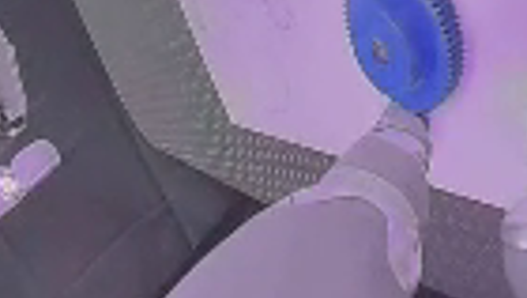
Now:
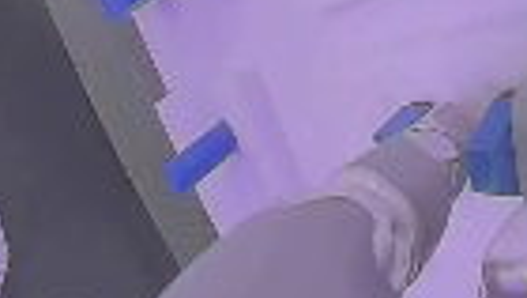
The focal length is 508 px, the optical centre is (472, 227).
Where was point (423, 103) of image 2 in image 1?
out of view
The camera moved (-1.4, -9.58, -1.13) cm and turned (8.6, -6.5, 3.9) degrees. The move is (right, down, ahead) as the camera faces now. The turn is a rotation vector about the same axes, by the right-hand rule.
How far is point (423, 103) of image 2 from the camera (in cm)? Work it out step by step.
Match in image 1: out of view, so can't triangulate
Depth by eye ≈ 14.9 cm
